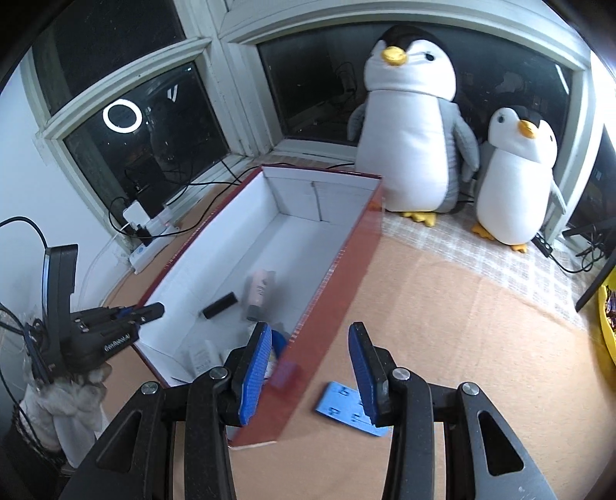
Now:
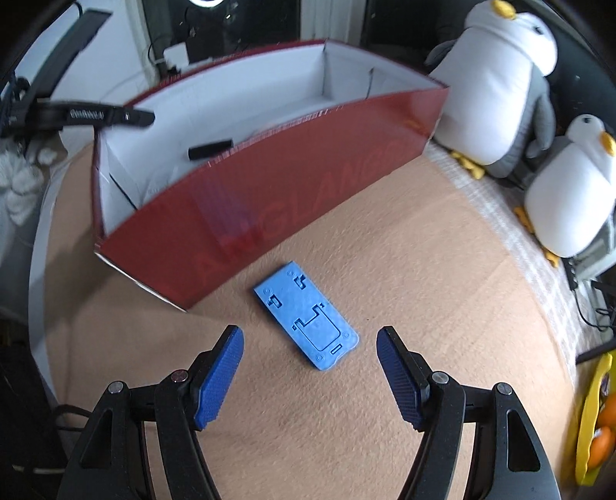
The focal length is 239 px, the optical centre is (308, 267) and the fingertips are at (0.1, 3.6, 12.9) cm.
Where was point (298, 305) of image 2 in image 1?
[349, 406]
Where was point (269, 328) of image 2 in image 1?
[337, 427]
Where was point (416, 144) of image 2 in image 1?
[375, 228]
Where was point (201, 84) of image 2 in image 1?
[187, 261]
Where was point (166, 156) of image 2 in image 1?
[187, 327]
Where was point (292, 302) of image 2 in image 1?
[344, 406]
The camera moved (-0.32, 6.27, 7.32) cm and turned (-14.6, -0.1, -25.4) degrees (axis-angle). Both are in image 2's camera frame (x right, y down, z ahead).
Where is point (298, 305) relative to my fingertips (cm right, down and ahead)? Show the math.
In image 1: (349, 406)
Lens distortion: too large to triangulate
Depth by eye ≈ 16.4 cm
Right of the camera = (x - centre x) × depth / focal length = (298 - 308) × 16.4 / 239 = -0.7 cm
Down from the camera = (y - centre y) × depth / focal length = (305 - 267) × 16.4 / 239 = 2.6 cm
Offset = (right, down, depth) - fingertips = (-0.7, 2.6, 16.4) - (0.1, 3.6, 12.9) = (-0.8, -1.0, 3.5) cm
Would closing now pinch that exact spot? no
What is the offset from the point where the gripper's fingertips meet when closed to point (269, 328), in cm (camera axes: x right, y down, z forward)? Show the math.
In image 1: (337, 427)
Lens distortion: too large to triangulate
Depth by eye ≈ 16.4 cm
Right of the camera ≈ -2.8 cm
Down from the camera ≈ 4.3 cm
Offset = (right, down, depth) - fingertips = (-2.8, 4.3, 16.4) - (0.1, 3.6, 12.9) = (-2.9, 0.7, 3.5) cm
Would closing now pinch that exact spot? no
